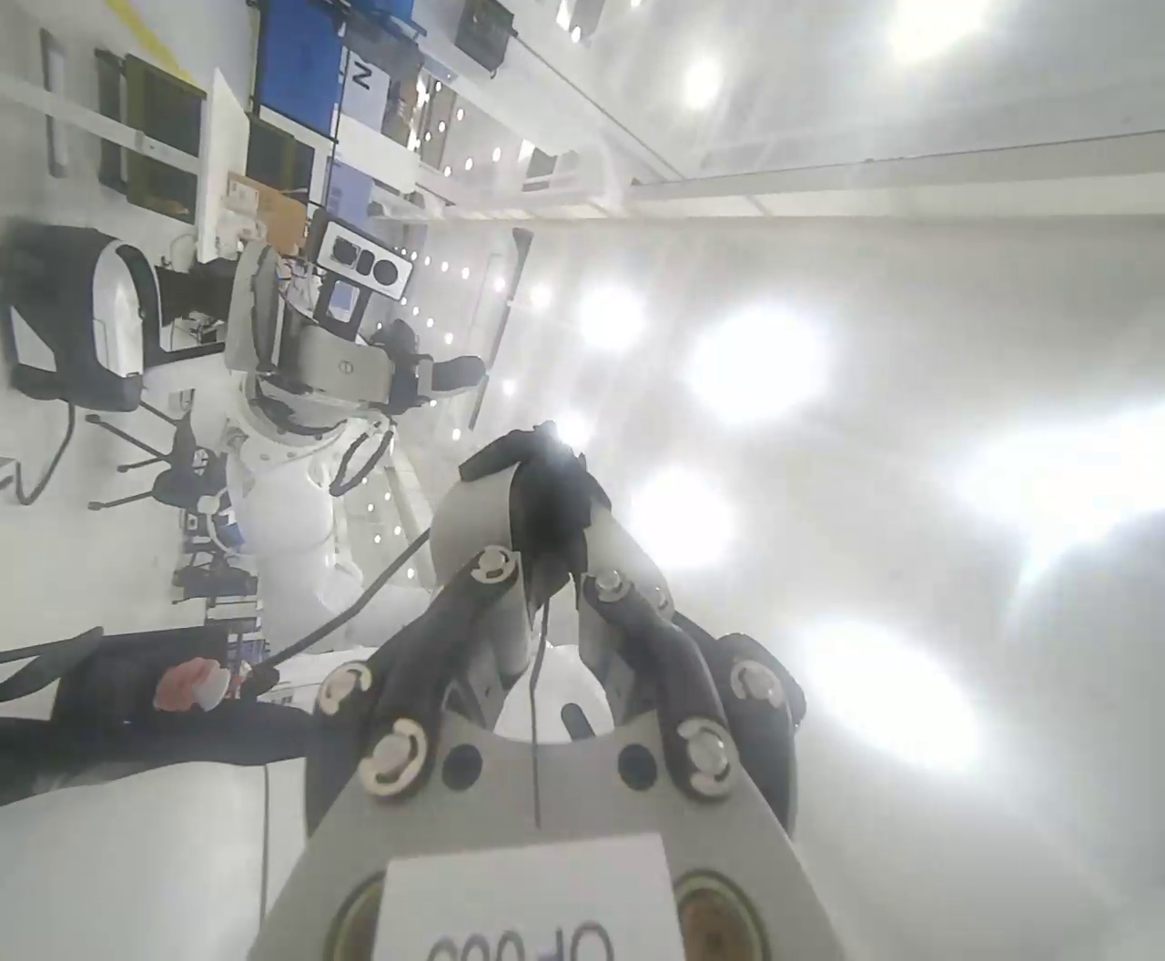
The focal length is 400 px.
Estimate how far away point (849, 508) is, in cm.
282.3
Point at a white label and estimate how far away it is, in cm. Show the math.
Position in the image: (601, 899)
Opposite edges: (383, 897), (673, 897)
Apparent span = 673 - 383 = 290 px
Physical span: about 3.2 cm
Distance = focal length * physical span / apparent span = 400 * 3.2 / 290 = 4.4 cm
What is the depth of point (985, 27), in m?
2.53
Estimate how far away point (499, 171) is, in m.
6.14
